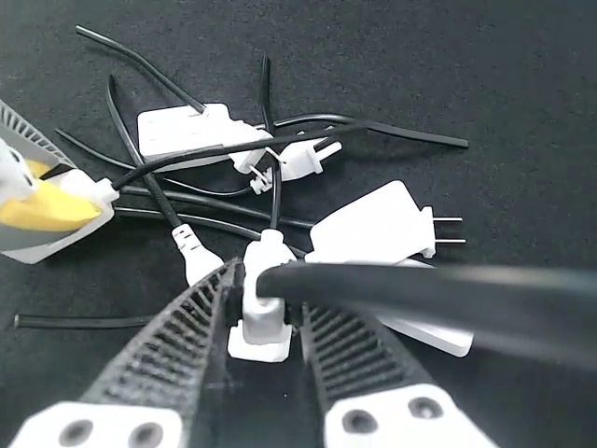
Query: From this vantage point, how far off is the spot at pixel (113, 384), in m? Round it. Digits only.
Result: 0.08
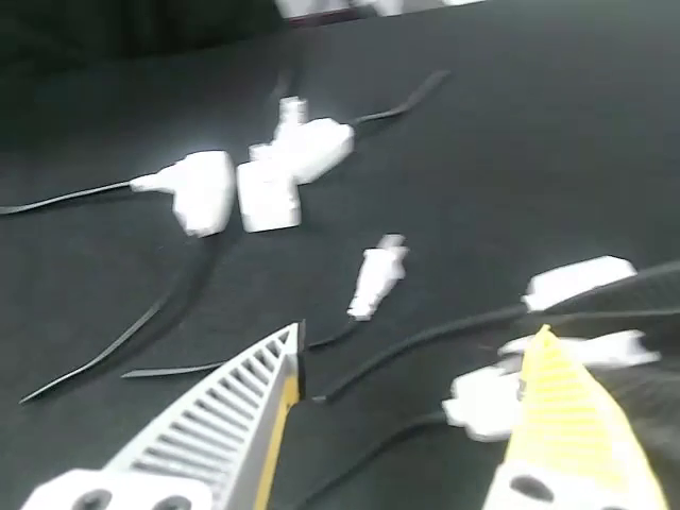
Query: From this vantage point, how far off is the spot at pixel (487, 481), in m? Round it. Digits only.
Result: 0.22
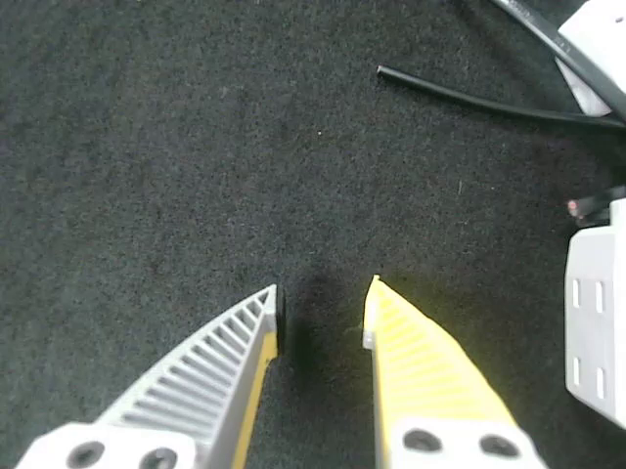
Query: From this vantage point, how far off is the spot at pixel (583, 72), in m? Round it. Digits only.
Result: 0.12
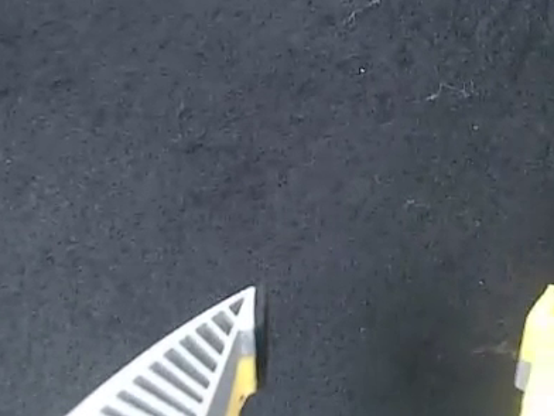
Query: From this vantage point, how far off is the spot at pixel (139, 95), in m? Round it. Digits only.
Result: 0.20
